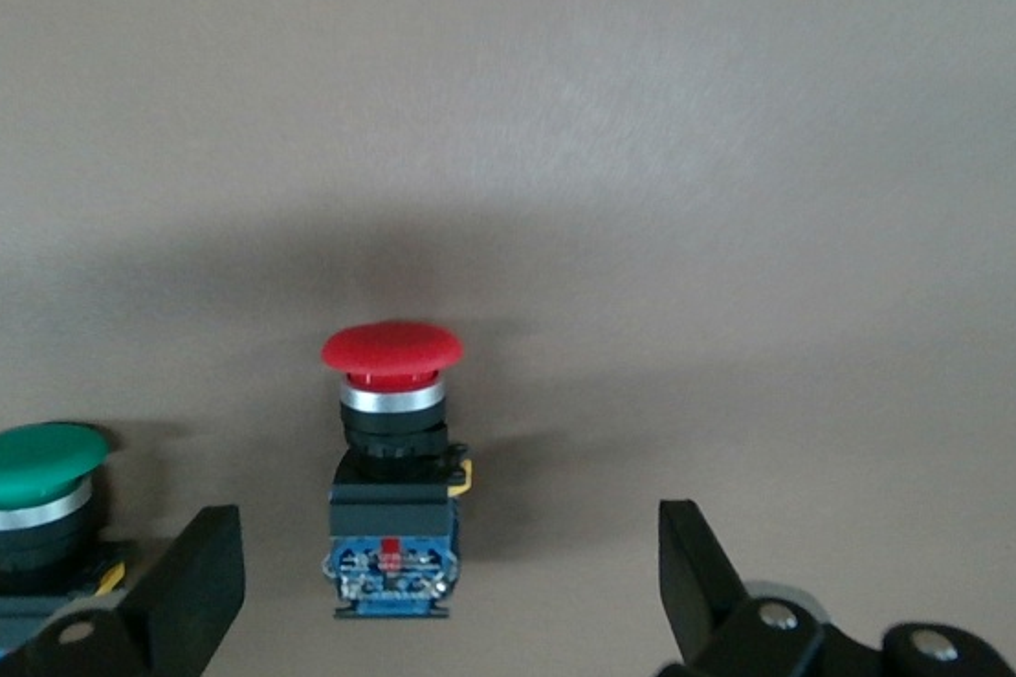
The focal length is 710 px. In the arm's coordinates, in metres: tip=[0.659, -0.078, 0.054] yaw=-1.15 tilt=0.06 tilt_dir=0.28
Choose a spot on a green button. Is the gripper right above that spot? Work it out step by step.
Green button: pixel (28, 496)
Where the gripper would land: (458, 451)
Error right in the image: about -0.121 m
Error up in the image: about -0.007 m
Image right, in the arm's axes = (cos(yaw), sin(yaw)) = (cos(-1.15), sin(-1.15)) = (0.408, -0.913)
Image up, in the arm's axes = (-sin(yaw), cos(yaw)) = (0.913, 0.408)
Move = error right * image right + error up * image up = -0.121 * (0.408, -0.913) + (-0.007) * (0.913, 0.408) = (-0.056, 0.108) m
New position = tip + move = (0.659, -0.078) + (-0.056, 0.108) = (0.603, 0.030) m
Distance to move = sqrt((-0.056)^2 + 0.108^2) = 0.122 m
Lined up (within 0.02 m)? 0.122 >= 0.02, so no
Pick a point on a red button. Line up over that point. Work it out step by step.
Red button: pixel (389, 457)
Where the gripper would land: (458, 451)
Error right in the image: about -0.019 m
Error up in the image: about 0.002 m
Image right, in the arm's axes = (cos(yaw), sin(yaw)) = (cos(-1.15), sin(-1.15)) = (0.408, -0.913)
Image up, in the arm's axes = (-sin(yaw), cos(yaw)) = (0.913, 0.408)
Move = error right * image right + error up * image up = -0.019 * (0.408, -0.913) + 0.002 * (0.913, 0.408) = (-0.006, 0.018) m
New position = tip + move = (0.659, -0.078) + (-0.006, 0.018) = (0.653, -0.060) m
Distance to move = sqrt((-0.006)^2 + 0.018^2) = 0.019 m
Lined up already (within 0.02 m)? 0.019 < 0.02, so yes
